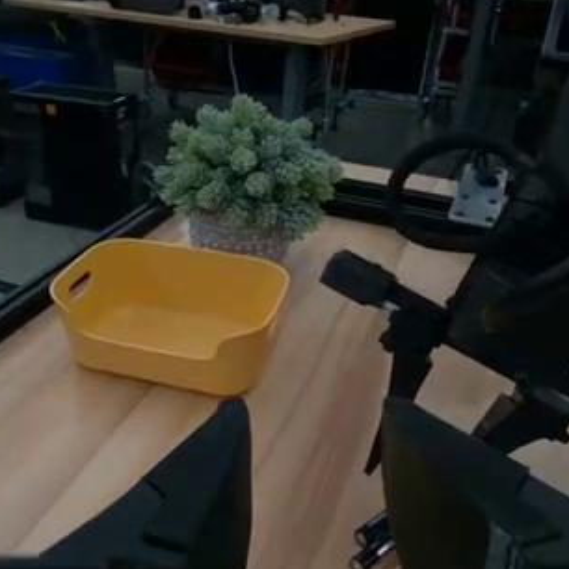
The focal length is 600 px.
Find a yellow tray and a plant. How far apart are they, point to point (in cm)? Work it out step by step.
Yellow tray: at (170, 307), depth ≈ 48.5 cm
Plant: at (244, 173), depth ≈ 47.7 cm
Offset across the image ≈ 12.2 cm
Depth offset = 48.5 - 47.7 = 0.8 cm
Straight-line distance = √(offset across the image² + depth offset²) = √(12.2² + 0.8²) = 12.2 cm
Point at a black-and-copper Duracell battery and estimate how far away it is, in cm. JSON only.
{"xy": [372, 530], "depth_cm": 31.5}
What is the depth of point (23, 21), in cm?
334.2
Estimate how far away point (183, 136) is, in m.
0.495
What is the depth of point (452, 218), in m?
0.626
